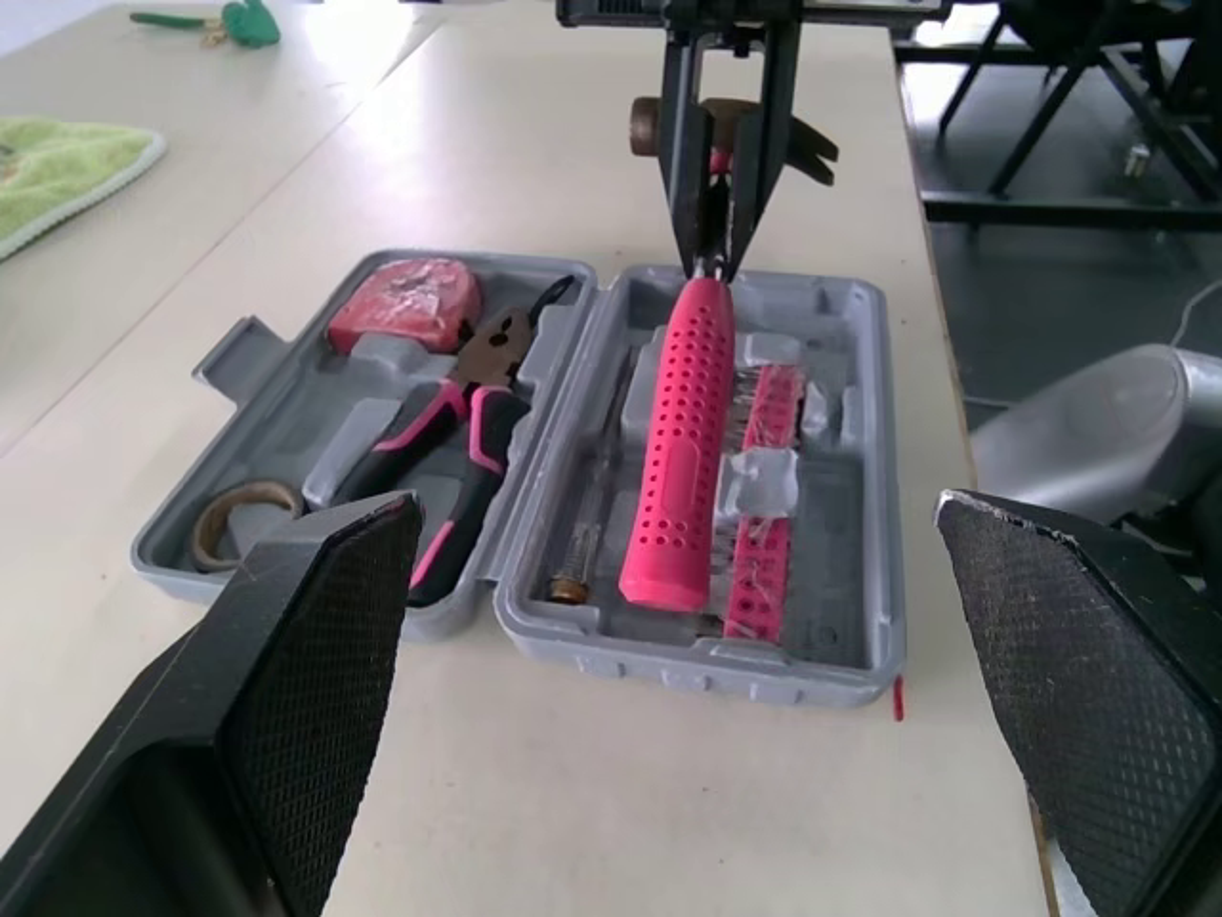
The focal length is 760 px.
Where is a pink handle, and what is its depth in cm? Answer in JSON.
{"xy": [663, 574], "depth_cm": 19.7}
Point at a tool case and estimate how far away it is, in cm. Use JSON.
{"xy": [316, 405], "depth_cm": 31.6}
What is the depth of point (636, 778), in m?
0.21
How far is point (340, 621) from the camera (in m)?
0.07
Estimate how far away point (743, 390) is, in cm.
29.8
